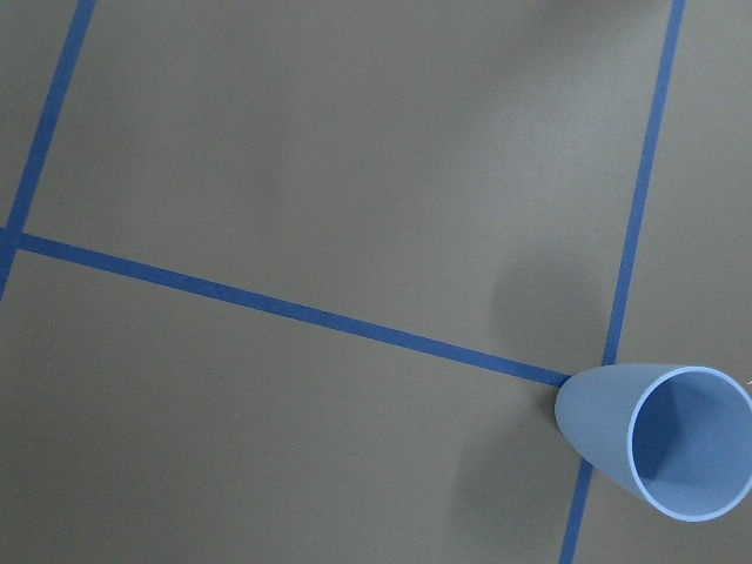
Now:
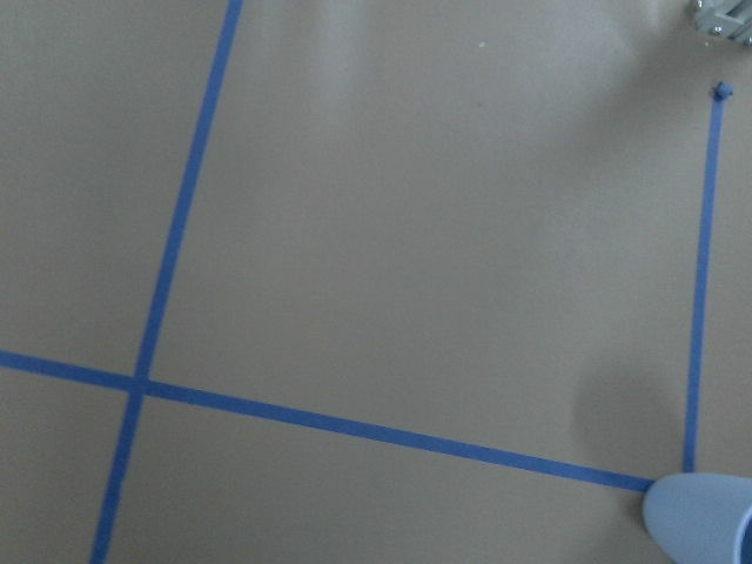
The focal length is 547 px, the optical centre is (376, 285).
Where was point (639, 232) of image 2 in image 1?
[582, 113]
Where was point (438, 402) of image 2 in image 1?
[345, 279]
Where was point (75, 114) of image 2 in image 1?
out of view
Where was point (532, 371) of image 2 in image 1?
[450, 254]
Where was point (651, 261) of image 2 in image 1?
[592, 146]
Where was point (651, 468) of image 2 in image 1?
[569, 363]
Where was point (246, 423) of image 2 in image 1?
[129, 286]
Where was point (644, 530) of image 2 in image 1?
[555, 426]
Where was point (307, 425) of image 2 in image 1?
[197, 293]
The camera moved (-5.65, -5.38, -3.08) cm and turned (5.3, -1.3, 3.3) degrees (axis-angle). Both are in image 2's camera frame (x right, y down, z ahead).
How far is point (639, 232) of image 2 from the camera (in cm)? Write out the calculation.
Same point in image 1: (582, 113)
Lens distortion: small
With the camera's turn undone = (582, 113) rotated by (-5.3, 1.3, -3.3) degrees = (582, 154)
Shift in y = 154 - 232 = -78 px
Pixels from centre = 154 - 285 = -131 px
Depth = (focal length * move down - pixels from centre * move ahead) / shift = (547 * (-5.38) - (-131) * (-3.08)) / (-78) = (-2942.86 - 403.48) / (-78) = -3346.34 / (-78) = 42.9 cm
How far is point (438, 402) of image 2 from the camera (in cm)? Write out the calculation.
Same point in image 1: (345, 279)
Lens distortion: small
With the camera's turn undone = (345, 279) rotated by (-5.3, 1.3, -3.3) degrees = (359, 331)
Shift in x = 359 - 438 = -79 px
Pixels from centre = 359 - 376 = -17 px
Depth = (focal length * move right - pixels from centre * move ahead) / shift = (547 * (-5.65) - (-17) * (-3.08)) / (-79) = (-3090.55 - 52.36) / (-79) = -3142.91 / (-79) = 39.8 cm
